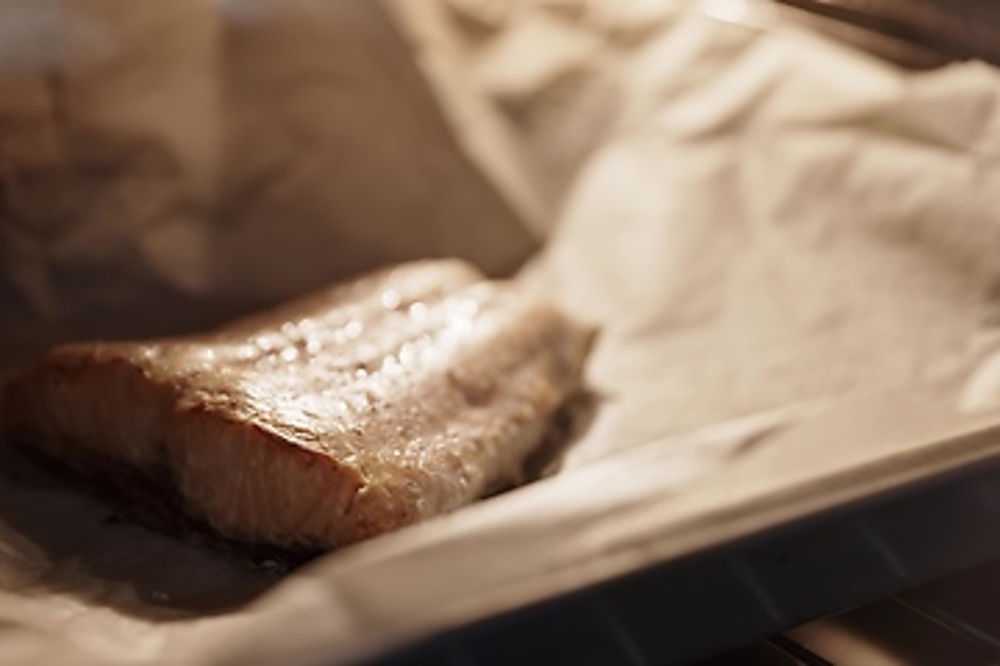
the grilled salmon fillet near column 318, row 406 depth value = 54cm
